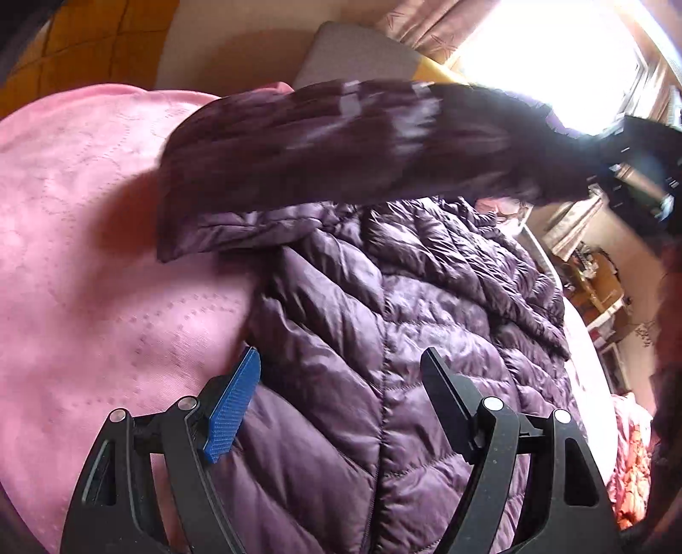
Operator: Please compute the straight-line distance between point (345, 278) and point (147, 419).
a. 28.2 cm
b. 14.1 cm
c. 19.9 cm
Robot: b
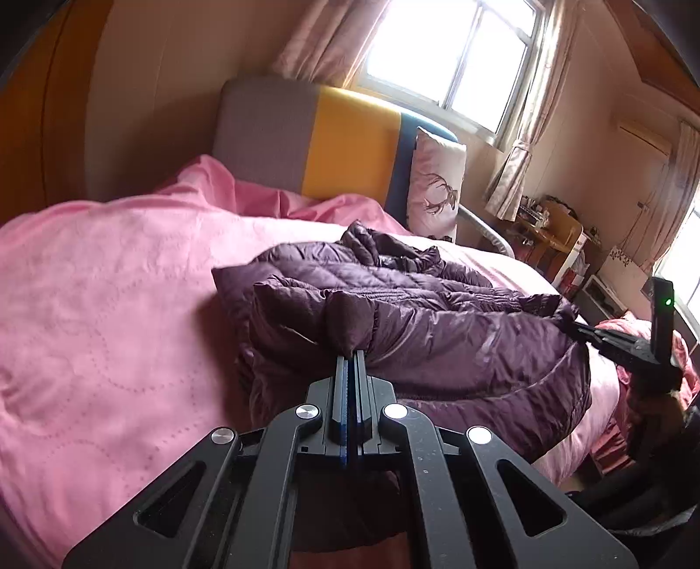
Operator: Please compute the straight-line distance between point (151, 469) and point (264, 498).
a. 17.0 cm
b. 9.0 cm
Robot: a
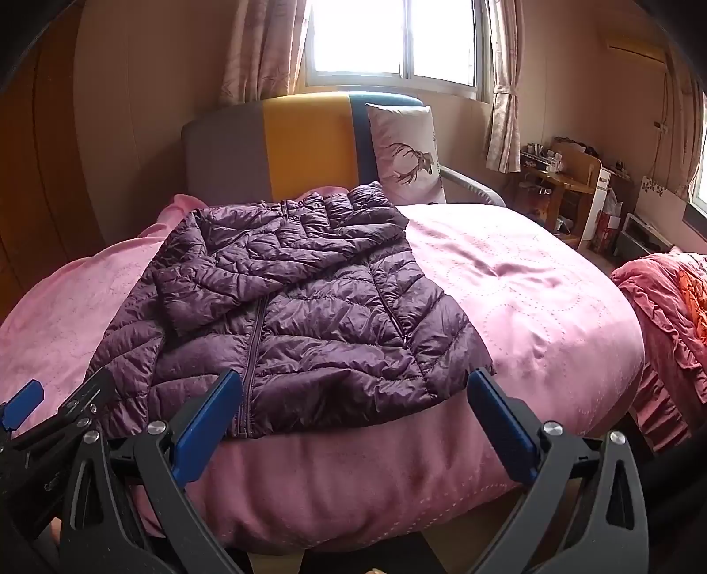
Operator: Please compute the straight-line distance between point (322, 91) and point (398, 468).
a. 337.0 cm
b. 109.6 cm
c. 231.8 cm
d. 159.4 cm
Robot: d
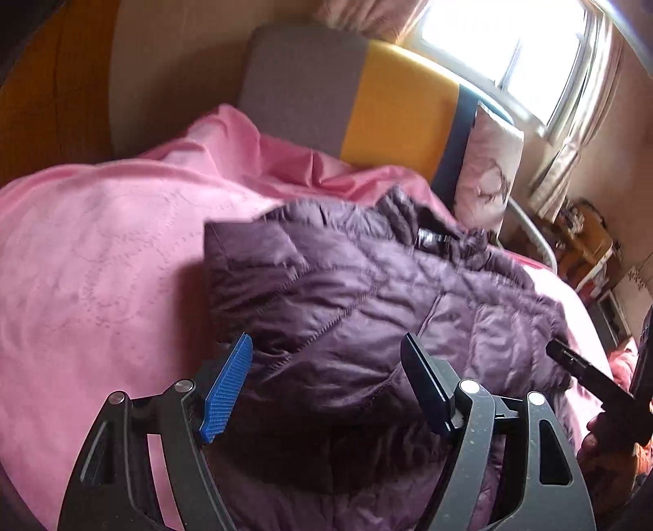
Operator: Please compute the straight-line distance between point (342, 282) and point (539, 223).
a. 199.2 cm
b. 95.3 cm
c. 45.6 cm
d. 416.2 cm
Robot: a
